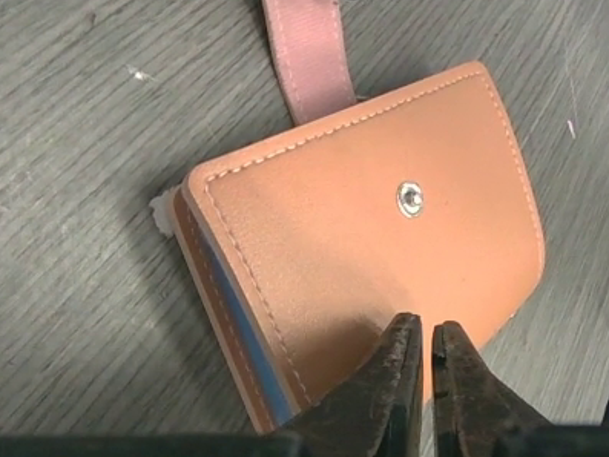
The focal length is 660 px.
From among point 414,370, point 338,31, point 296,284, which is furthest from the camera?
point 338,31

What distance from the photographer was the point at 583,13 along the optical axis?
0.278 meters

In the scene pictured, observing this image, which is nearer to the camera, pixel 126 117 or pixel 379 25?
pixel 126 117

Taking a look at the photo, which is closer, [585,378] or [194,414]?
[194,414]

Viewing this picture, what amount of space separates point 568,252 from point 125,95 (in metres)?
0.180

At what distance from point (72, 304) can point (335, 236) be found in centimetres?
5.2

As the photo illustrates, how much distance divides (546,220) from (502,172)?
6.7 centimetres

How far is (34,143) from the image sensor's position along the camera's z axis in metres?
0.128

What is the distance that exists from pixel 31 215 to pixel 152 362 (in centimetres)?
3.5

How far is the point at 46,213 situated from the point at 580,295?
20.2 centimetres

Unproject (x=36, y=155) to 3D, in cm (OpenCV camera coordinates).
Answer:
(-4.6, -1.3, 12.8)

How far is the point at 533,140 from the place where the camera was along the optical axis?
24.0cm

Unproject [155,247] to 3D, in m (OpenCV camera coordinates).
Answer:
(-0.029, 0.004, 0.140)

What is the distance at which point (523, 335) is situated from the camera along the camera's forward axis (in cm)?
22.4

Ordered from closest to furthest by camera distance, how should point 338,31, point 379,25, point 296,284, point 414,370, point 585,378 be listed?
point 414,370
point 296,284
point 338,31
point 379,25
point 585,378

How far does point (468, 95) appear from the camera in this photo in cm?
18.2

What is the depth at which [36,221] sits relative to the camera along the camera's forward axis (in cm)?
12.7

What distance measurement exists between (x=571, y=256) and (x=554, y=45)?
86 millimetres

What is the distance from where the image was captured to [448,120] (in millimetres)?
174

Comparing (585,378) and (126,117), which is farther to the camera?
(585,378)

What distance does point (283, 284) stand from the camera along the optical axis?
135 millimetres

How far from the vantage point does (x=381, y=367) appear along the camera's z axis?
0.106m

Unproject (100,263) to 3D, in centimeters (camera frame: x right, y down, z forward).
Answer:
(-3.7, 0.7, 13.3)
